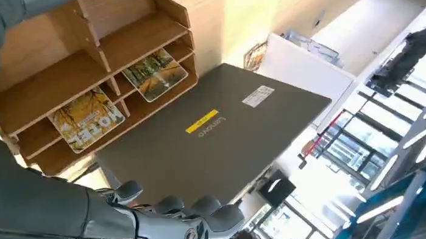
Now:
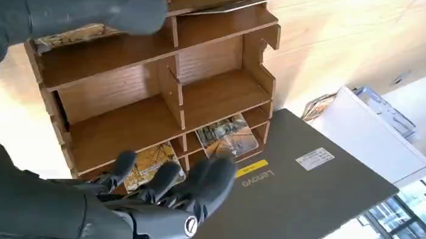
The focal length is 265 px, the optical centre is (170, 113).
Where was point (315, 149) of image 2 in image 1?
[257, 88]
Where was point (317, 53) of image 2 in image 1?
[234, 0]
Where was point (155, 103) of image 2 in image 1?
[77, 57]
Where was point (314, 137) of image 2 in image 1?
[253, 78]
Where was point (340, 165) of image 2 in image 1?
[281, 95]
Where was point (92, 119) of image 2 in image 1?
[15, 87]
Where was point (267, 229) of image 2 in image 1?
[229, 166]
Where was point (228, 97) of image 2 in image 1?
[148, 36]
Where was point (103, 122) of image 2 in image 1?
[27, 86]
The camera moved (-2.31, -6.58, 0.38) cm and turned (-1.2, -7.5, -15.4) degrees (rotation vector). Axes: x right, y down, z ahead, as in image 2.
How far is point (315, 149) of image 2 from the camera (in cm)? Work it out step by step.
Same point in image 1: (257, 88)
Lens distortion: small
With the camera's turn undone = (257, 88) rotated by (1.2, 7.5, 15.4) degrees = (302, 111)
Parallax in y = 111 - 149 = -38 px
Pixels from centre = 111 - 113 = -2 px
Depth = (focal length * move down - pixels from centre * move ahead) / parallax = (265 * (-6.58) - (-2) * 0.38) / (-38) = (-1743.7 - (-0.76)) / (-38) = -1742.94 / (-38) = 45.9 cm
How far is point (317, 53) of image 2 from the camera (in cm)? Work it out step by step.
Same point in image 1: (234, 0)
Lens distortion: small
With the camera's turn undone = (234, 0) rotated by (1.2, 7.5, 15.4) degrees = (303, 15)
Parallax in y = 15 - 53 = -38 px
Pixels from centre = 15 - 113 = -98 px
Depth = (focal length * move down - pixels from centre * move ahead) / parallax = (265 * (-6.58) - (-98) * 0.38) / (-38) = (-1743.7 - (-37.24)) / (-38) = -1706.46 / (-38) = 44.9 cm
